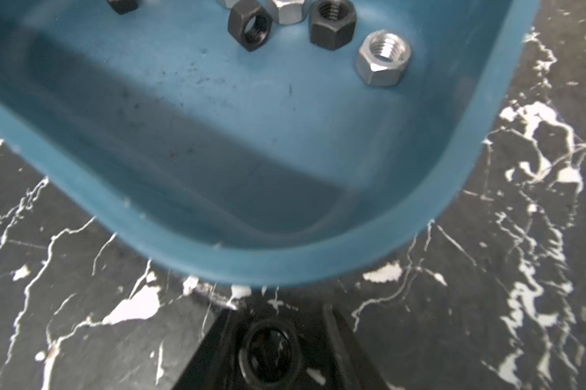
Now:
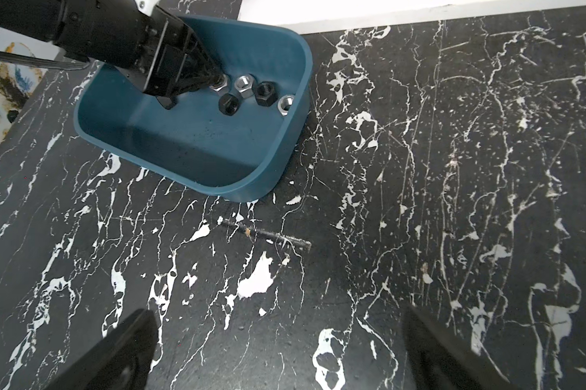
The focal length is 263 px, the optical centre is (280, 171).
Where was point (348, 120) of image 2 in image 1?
[506, 114]
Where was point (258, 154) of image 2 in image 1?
[305, 141]
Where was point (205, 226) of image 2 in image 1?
[152, 291]
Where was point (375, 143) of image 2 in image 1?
[575, 175]
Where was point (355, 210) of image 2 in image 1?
[548, 336]
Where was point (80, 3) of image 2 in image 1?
moved
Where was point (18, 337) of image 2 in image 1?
out of view
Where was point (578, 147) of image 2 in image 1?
out of view
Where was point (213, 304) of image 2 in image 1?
out of view
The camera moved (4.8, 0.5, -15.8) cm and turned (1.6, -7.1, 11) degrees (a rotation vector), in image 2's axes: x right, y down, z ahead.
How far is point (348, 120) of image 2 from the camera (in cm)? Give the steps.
Same point in image 1: (506, 114)
Lens distortion: small
With the camera's turn undone = (506, 114) rotated by (-1.6, 7.1, -11) degrees = (550, 65)
Disparity in x = 550 - 348 = 202 px
Pixels from centre = 550 - 280 = 270 px
Depth = (focal length * move right - pixels from centre * move ahead) / disparity = (263 * 4.8 - 270 * (-15.8)) / 202 = (1262.4 - (-4266)) / 202 = 5528.4 / 202 = 27.4 cm
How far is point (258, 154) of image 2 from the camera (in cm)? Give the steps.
Same point in image 1: (305, 141)
Lens distortion: small
With the camera's turn undone = (305, 141) rotated by (-1.6, 7.1, -11) degrees = (332, 140)
Disparity in x = 332 - 258 = 74 px
Pixels from centre = 332 - 280 = 52 px
Depth = (focal length * move right - pixels from centre * move ahead) / disparity = (263 * 4.8 - 52 * (-15.8)) / 74 = (1262.4 - (-821.6)) / 74 = 2084 / 74 = 28.2 cm
